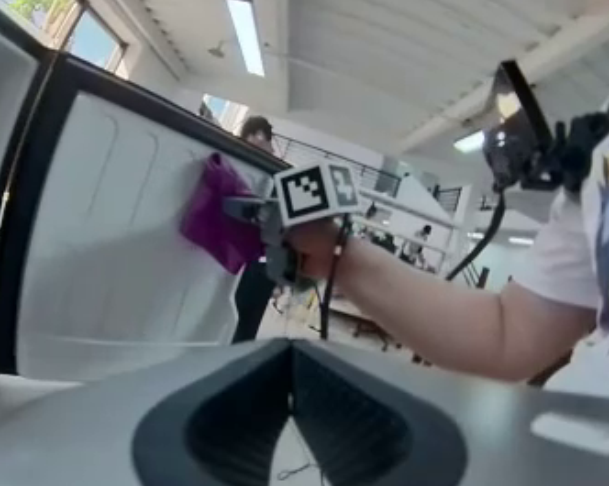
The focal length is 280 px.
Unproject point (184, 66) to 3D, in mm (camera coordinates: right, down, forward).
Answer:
(-1798, -2625, 3393)

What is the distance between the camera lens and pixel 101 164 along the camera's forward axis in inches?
11.41

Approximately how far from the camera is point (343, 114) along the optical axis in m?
3.688

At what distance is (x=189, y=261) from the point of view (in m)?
0.416

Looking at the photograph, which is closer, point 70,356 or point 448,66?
point 70,356

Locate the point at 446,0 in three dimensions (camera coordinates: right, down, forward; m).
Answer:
(0.975, -1.560, 1.305)

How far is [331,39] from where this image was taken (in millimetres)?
2126

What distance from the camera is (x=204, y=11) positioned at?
6.893 ft

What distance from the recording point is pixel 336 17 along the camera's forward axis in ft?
5.968

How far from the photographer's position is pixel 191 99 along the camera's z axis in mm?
3727

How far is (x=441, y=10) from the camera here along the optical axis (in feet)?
4.607

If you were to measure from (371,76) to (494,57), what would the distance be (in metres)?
1.249

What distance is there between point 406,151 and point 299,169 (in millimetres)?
3937

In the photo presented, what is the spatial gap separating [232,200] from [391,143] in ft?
12.750

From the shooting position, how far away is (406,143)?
3624 millimetres

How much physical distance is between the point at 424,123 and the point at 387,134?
64.7 cm

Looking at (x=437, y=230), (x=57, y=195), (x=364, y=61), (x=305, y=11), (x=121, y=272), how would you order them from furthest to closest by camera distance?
1. (x=437, y=230)
2. (x=364, y=61)
3. (x=305, y=11)
4. (x=121, y=272)
5. (x=57, y=195)

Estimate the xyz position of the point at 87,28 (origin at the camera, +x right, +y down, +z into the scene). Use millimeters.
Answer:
(-2318, -2242, 1896)

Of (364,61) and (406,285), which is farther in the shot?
(364,61)

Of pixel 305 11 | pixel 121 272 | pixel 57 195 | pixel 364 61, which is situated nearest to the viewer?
pixel 57 195

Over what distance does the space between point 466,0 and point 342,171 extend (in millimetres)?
1998

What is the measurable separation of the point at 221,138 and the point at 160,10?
331.7 centimetres
